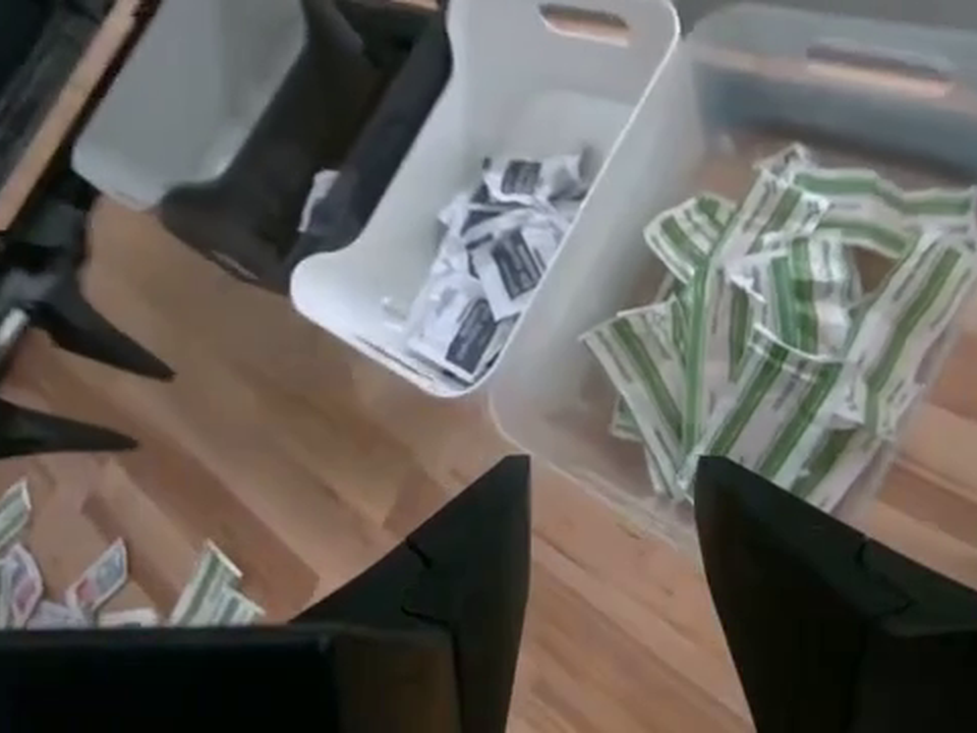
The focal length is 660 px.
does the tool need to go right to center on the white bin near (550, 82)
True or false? false
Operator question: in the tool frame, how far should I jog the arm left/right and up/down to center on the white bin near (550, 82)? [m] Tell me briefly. It's 0.016 m left and 0.075 m up.
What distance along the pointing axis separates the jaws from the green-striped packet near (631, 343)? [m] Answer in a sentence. The forward offset of the green-striped packet near (631, 343) from the gripper's fingertips along the gripper's pointing direction is 0.170 m.
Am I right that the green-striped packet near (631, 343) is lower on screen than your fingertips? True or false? False.
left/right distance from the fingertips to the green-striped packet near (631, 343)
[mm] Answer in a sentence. I need to move sideways to line up with the green-striped packet near (631, 343), and the move is 20 mm right.
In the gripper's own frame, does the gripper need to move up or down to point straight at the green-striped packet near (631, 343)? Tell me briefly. You'd move down.
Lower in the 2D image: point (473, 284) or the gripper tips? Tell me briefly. In the 2D image, the gripper tips appear lower than point (473, 284).
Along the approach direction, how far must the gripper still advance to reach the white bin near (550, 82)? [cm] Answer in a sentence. The white bin near (550, 82) lies ahead of the gripper tips, along the gripper axis, by 31.7 cm.
